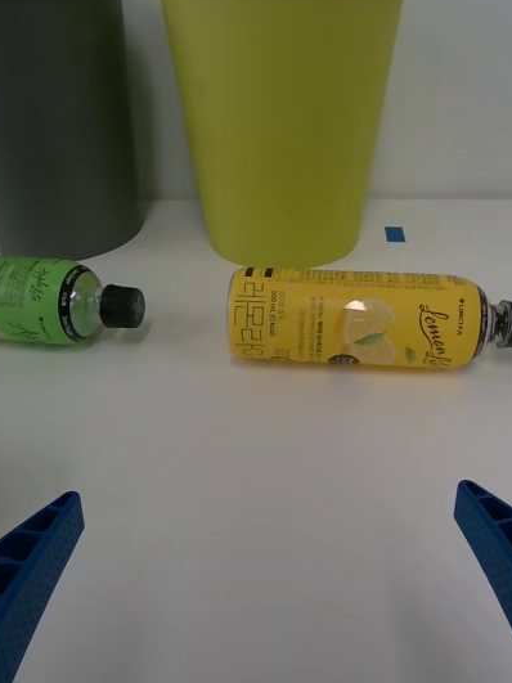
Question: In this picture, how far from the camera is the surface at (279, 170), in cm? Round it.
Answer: 42

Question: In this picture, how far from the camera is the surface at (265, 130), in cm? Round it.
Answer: 40

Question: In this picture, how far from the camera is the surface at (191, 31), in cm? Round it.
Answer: 37

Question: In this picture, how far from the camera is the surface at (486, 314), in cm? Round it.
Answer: 32

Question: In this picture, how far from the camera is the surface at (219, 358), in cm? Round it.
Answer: 37

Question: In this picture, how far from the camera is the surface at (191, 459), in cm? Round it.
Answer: 30

